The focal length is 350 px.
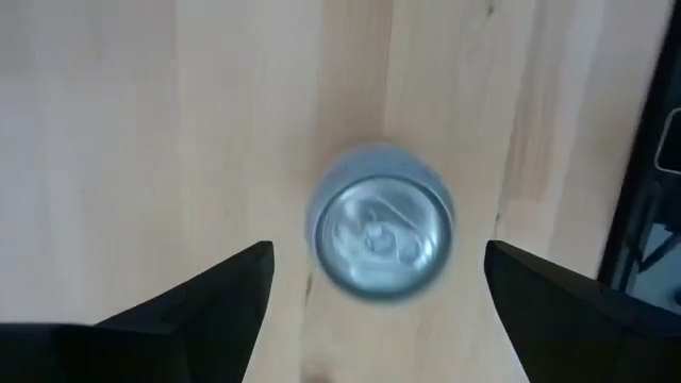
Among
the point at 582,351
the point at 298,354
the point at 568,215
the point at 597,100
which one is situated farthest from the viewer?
the point at 298,354

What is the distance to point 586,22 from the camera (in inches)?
9.02

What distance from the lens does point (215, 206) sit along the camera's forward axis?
0.821 feet

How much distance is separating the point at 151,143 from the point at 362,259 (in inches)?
7.23

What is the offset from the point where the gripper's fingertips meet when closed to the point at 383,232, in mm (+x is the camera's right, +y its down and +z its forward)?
(5, -5, 24)

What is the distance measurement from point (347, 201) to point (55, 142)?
230 mm

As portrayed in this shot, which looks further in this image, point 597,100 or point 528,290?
point 597,100

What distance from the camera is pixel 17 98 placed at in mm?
228

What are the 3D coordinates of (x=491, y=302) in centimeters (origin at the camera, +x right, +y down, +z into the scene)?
(12.0, 8.7, 27.8)

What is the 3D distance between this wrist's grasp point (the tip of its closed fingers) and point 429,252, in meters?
0.036

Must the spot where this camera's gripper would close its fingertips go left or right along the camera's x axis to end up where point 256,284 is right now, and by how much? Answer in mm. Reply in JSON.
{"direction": "left", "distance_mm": 33}

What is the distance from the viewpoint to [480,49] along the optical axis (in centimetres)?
23.0

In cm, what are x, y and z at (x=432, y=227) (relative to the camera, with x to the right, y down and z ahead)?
(3.4, 1.2, 13.3)

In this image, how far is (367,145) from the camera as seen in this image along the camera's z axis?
0.797ft

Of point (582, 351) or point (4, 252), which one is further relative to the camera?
point (4, 252)

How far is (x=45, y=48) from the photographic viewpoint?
22.1 centimetres

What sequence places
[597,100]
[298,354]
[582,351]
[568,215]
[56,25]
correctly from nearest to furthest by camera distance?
[582,351]
[56,25]
[597,100]
[568,215]
[298,354]

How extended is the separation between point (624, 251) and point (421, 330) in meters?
0.171

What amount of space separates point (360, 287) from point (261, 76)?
0.160 metres

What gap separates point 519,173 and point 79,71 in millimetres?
313

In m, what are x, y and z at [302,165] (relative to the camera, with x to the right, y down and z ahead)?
(-0.029, -0.021, 0.245)

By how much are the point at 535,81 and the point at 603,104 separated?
55 millimetres

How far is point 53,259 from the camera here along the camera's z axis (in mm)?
256

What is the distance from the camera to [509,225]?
0.859ft

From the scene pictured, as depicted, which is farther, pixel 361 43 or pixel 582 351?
pixel 361 43

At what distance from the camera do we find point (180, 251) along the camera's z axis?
258mm

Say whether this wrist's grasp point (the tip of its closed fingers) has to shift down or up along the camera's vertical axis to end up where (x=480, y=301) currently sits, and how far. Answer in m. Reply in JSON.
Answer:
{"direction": "down", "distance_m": 0.067}
